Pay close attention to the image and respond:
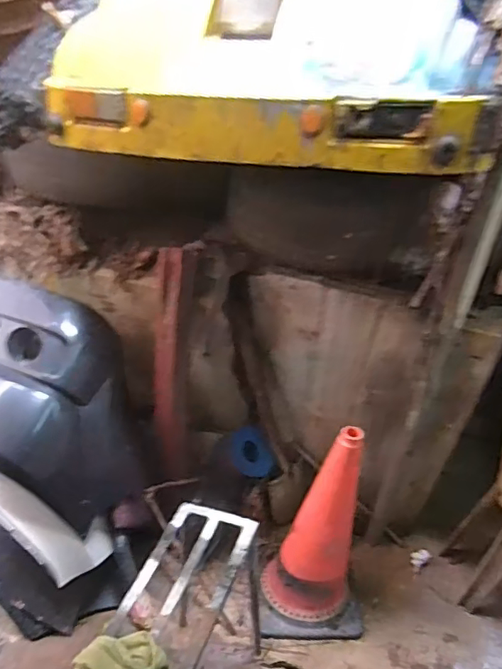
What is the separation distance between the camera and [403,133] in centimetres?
123.8

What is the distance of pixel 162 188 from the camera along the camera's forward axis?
7.508ft

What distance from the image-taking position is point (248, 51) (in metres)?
1.322

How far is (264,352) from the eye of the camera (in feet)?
6.750

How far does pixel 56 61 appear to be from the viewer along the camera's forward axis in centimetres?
162.5

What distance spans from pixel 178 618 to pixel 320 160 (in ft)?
4.530

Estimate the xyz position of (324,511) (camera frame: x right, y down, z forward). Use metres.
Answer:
(0.205, 0.510, 1.512)

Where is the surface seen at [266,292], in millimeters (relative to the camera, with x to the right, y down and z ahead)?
(41, -107, 1975)

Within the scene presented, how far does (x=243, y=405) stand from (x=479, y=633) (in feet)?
3.581

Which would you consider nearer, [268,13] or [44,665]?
[268,13]

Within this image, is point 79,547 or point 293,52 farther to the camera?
point 79,547

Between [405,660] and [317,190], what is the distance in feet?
4.933

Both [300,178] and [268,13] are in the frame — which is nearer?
[268,13]

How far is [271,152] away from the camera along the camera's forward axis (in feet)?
4.235

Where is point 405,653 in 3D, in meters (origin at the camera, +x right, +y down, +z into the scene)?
(0.528, 1.078, 1.716)

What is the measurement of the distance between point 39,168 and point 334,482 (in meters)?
1.499

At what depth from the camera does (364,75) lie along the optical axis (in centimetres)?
124.9

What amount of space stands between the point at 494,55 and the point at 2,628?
1958mm

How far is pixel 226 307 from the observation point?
2031 mm

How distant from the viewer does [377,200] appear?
1710 mm

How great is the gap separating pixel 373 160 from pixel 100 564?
134.7cm
